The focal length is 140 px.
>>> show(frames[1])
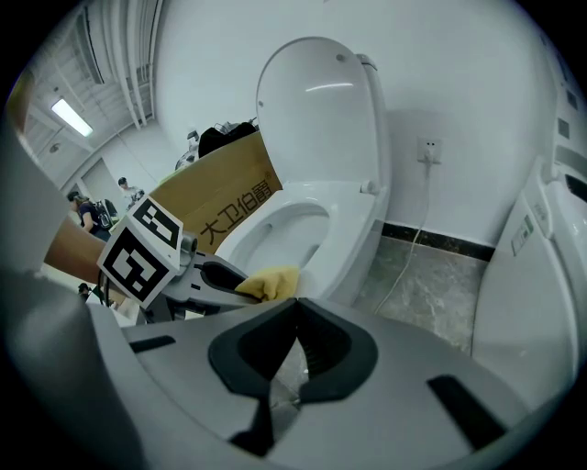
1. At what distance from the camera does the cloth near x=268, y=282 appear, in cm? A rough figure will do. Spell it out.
Seventeen centimetres
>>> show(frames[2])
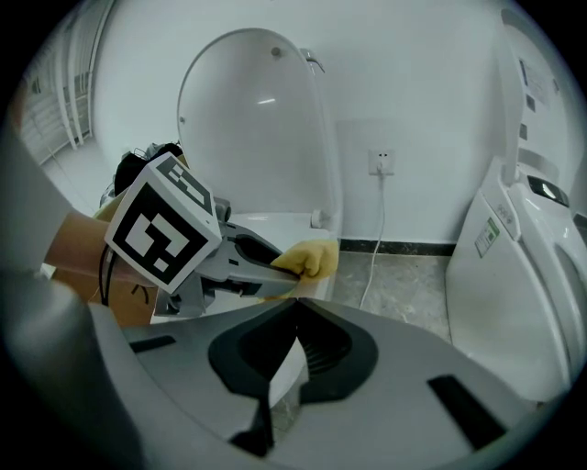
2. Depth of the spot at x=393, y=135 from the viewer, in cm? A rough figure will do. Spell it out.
Thirty centimetres
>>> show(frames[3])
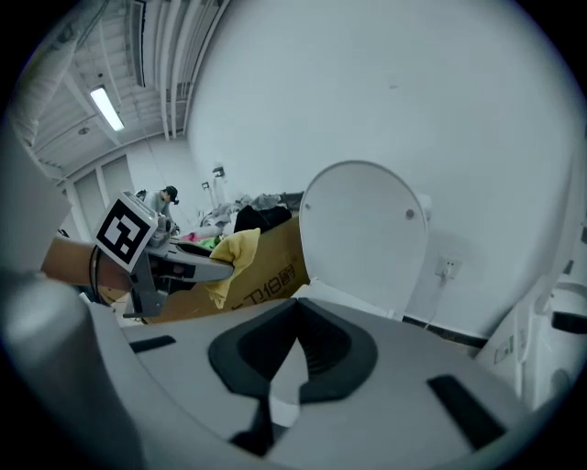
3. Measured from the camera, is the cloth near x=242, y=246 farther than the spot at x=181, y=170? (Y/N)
N
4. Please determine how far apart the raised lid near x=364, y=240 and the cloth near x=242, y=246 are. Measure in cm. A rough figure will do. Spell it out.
Twenty-seven centimetres
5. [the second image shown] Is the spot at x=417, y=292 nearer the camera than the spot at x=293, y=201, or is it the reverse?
The spot at x=293, y=201
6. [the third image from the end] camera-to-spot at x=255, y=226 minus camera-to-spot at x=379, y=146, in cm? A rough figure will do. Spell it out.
Seventeen centimetres
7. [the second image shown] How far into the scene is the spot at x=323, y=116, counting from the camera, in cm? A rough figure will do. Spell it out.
Sixteen centimetres
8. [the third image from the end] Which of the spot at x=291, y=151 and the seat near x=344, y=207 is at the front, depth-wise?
The seat near x=344, y=207
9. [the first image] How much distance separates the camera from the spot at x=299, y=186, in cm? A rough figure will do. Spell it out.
Forty-three centimetres
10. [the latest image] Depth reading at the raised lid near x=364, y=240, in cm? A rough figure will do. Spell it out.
Thirty-one centimetres
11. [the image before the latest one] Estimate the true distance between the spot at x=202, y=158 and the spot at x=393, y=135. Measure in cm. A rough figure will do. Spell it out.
Fifty-one centimetres
